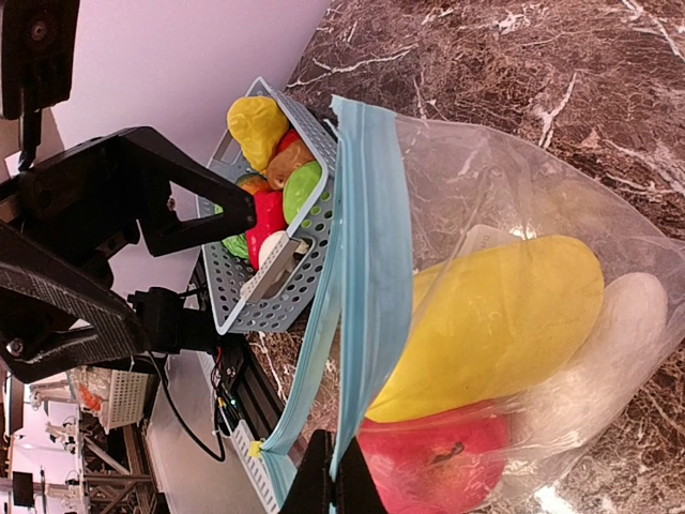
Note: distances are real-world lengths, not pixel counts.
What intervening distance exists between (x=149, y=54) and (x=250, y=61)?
0.587 feet

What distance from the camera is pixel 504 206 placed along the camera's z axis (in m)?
0.237

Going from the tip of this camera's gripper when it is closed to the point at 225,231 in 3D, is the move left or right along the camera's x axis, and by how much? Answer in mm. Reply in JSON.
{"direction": "left", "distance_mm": 47}

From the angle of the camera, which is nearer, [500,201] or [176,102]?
[500,201]

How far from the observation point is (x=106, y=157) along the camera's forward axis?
5.64 inches

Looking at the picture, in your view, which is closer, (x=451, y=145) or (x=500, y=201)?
(x=500, y=201)

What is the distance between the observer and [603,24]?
7.59 inches

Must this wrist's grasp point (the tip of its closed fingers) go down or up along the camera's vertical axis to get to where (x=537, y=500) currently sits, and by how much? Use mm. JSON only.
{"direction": "down", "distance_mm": 103}

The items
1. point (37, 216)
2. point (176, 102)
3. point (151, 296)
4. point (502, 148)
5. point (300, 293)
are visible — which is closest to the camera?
point (37, 216)

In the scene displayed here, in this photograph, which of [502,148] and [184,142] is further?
[184,142]

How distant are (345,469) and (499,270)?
0.103 metres

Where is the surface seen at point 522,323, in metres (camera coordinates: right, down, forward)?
(0.077, 0.027, 0.133)

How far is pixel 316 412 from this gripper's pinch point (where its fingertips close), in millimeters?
275

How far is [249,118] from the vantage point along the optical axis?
1.252 ft

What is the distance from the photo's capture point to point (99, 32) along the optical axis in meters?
0.427

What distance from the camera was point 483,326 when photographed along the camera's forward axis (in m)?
0.132

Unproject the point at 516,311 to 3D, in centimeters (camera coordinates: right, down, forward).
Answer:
(7.4, 2.1, 13.4)

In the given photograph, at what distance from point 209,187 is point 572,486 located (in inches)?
10.20

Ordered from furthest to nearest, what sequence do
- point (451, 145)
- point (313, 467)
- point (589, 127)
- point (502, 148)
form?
point (451, 145) > point (502, 148) > point (589, 127) > point (313, 467)

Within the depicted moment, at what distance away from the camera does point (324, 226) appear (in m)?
0.315

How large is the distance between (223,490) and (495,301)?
20.06 inches

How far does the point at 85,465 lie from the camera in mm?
2558

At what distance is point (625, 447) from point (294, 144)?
1.250 feet

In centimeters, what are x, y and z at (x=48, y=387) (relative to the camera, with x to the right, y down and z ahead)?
(-95.6, 43.5, 92.5)

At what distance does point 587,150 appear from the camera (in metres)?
0.201

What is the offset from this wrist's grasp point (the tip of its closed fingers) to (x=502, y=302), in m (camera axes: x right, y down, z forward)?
(0.067, -0.034, 0.041)

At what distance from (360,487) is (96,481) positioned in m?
3.819
